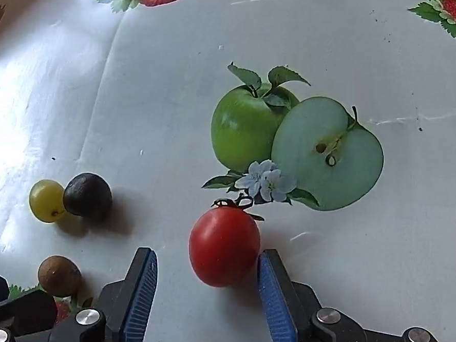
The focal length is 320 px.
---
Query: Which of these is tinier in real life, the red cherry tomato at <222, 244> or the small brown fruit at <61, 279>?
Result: The small brown fruit.
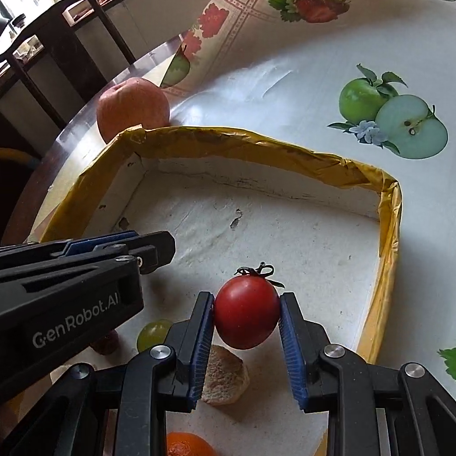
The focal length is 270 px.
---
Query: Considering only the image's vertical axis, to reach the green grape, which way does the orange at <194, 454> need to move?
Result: Up.
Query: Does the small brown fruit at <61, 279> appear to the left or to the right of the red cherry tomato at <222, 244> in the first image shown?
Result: Left.
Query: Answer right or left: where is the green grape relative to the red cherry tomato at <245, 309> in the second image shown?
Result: Left.
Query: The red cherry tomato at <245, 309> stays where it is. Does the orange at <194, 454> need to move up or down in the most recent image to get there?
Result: Up.
